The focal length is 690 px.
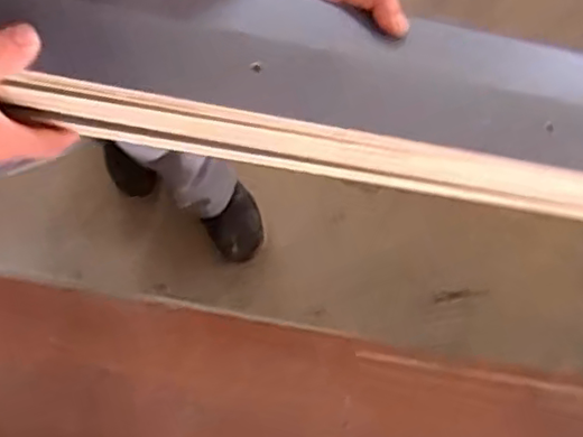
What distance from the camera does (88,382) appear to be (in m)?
0.899

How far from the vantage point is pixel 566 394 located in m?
0.877

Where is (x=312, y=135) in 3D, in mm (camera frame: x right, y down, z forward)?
(15, -58, 482)

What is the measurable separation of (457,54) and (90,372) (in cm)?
62.6

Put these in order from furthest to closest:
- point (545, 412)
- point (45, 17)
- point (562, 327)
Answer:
point (562, 327) → point (545, 412) → point (45, 17)

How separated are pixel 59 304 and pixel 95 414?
0.152 metres

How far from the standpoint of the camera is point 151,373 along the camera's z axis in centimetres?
91.0

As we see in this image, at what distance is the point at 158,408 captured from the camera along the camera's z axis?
2.940 feet

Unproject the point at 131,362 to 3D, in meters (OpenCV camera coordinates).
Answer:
(-0.206, 0.188, 0.915)

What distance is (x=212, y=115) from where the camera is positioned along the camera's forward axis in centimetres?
47.4

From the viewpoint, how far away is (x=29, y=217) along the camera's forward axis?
116.6 centimetres

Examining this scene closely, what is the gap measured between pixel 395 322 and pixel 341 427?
1.157ft

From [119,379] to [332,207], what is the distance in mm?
506

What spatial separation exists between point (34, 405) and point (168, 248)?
42.0 centimetres

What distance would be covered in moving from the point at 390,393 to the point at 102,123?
0.547 m

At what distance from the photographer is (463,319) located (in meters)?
1.206

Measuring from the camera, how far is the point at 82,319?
92.5cm

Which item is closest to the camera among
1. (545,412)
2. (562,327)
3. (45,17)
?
(45,17)

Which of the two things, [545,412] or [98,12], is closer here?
[98,12]

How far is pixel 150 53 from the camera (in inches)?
19.55

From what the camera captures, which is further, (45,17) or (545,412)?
(545,412)

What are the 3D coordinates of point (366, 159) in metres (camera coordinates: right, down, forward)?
(0.057, -0.044, 0.517)
